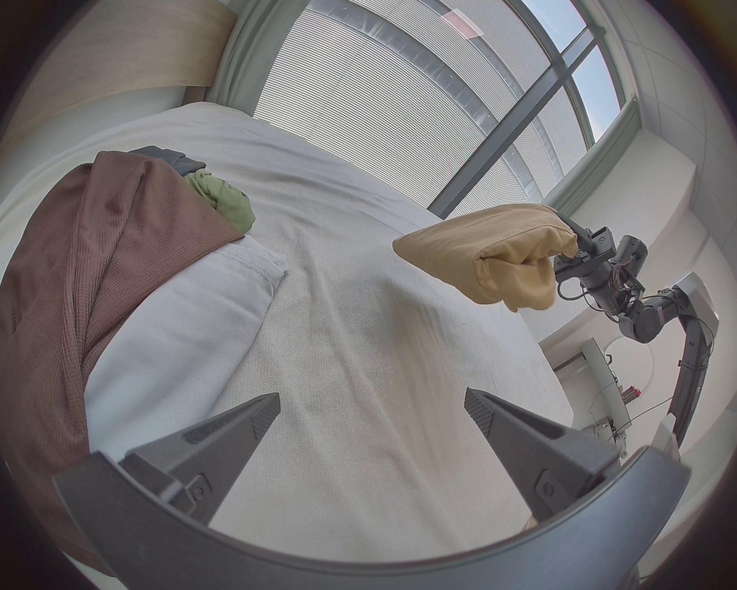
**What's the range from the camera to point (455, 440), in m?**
0.226 m from the camera.

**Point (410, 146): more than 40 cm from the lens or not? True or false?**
True.

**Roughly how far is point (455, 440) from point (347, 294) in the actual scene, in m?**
Around 0.264 m, point to point.

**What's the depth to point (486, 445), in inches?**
9.6 in from the camera.

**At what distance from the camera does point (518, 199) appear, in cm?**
Around 127.3 cm.

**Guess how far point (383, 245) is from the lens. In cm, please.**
45.3 cm, roughly.

